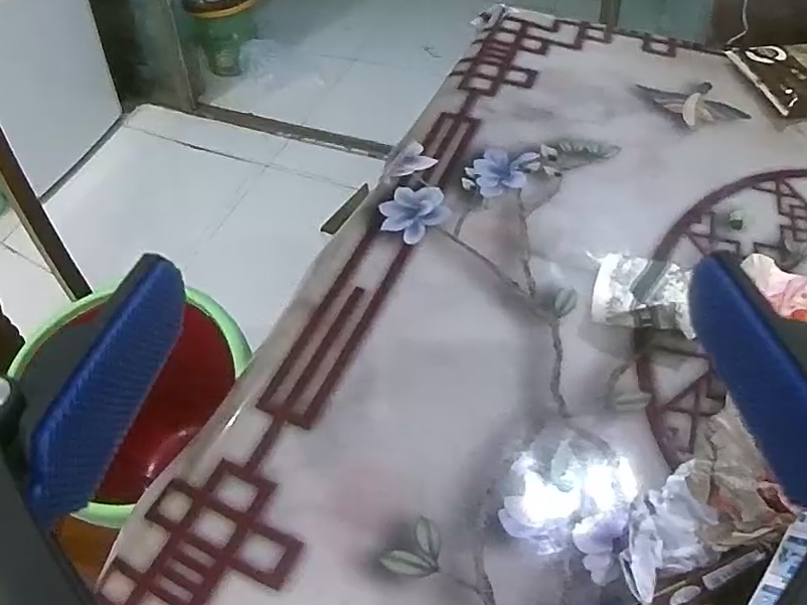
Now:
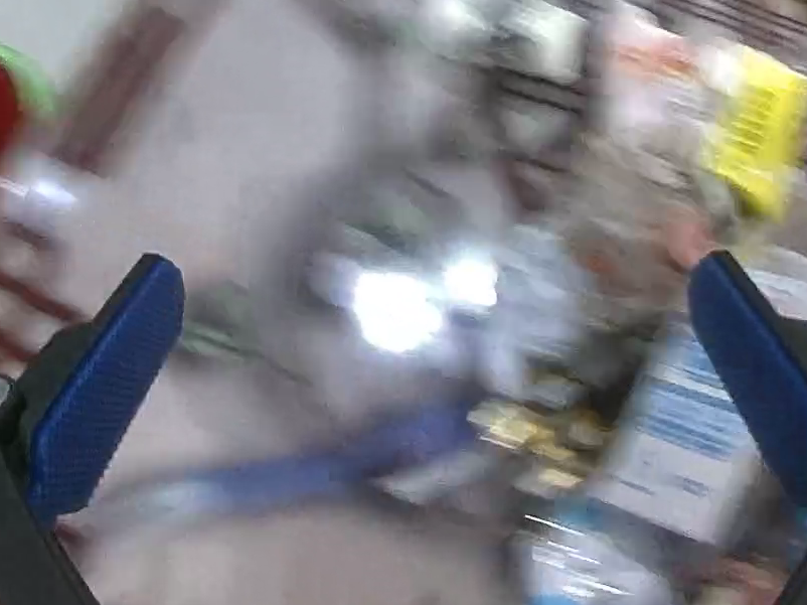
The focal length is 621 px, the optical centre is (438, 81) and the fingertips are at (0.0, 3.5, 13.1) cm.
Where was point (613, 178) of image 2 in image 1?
[733, 441]
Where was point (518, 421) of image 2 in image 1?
out of view
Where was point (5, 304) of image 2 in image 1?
[226, 528]
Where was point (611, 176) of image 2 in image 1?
[731, 440]
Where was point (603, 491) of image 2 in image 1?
out of view
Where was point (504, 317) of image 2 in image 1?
[641, 542]
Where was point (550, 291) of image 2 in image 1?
[678, 521]
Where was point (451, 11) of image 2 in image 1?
[603, 288]
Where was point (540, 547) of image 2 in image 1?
out of view
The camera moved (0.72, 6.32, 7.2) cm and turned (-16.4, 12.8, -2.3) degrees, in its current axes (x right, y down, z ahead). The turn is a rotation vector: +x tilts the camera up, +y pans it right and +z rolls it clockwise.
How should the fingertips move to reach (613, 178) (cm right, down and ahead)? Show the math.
Same point in image 1: (733, 441)
Lens distortion: too large to triangulate
Depth by eye ≈ 23.4 cm
Right of the camera ≈ 6.8 cm
Down from the camera ≈ 3.8 cm
Offset = (right, down, depth) − fingertips = (6.8, 3.8, 23.4) − (0.0, 3.5, 13.1) = (6.8, 0.3, 10.3) cm
Is that point where the fingertips would close? no
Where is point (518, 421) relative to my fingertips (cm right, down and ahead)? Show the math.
Same point in image 1: out of view, so can't triangulate
Depth by eye ≈ 24.2 cm
Right of the camera ≈ 3.5 cm
Down from the camera ≈ 14.9 cm
Offset = (right, down, depth) − fingertips = (3.5, 14.9, 24.2) − (0.0, 3.5, 13.1) = (3.5, 11.4, 11.1) cm
Is that point where the fingertips would close? no
